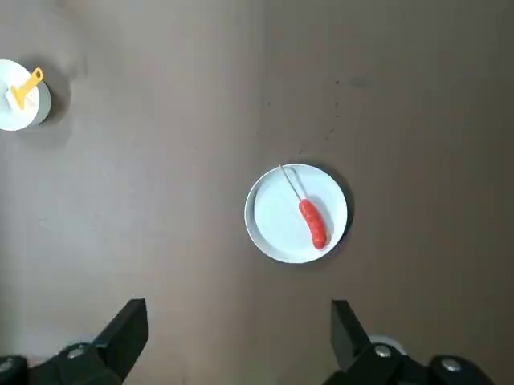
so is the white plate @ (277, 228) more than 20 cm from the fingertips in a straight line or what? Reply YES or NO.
YES
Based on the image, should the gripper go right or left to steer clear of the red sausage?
Left
